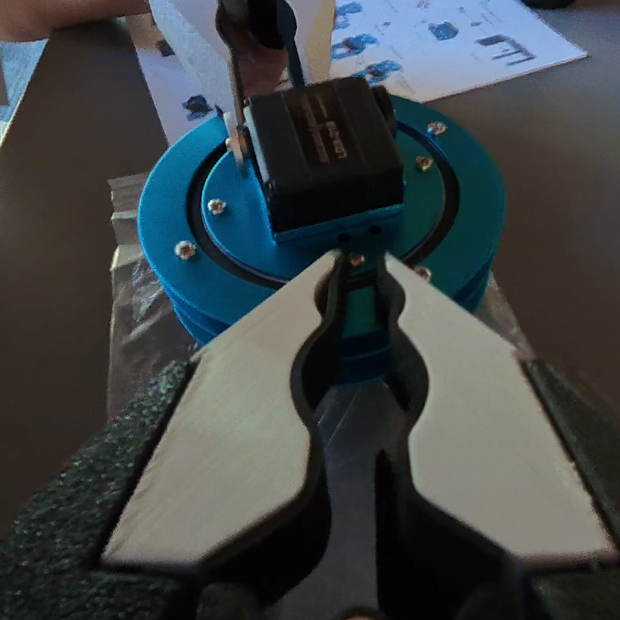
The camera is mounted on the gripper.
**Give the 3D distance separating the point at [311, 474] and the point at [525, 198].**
9.5 inches

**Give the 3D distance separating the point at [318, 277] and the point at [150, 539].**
2.7 inches

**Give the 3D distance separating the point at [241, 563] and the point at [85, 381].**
7.2 inches

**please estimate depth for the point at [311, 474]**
2.9 inches

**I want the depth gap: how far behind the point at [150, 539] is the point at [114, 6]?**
13.3 inches

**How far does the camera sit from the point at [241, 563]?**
2.6 inches

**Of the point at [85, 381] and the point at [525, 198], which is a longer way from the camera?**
The point at [525, 198]

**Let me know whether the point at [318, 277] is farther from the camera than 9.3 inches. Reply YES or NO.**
NO

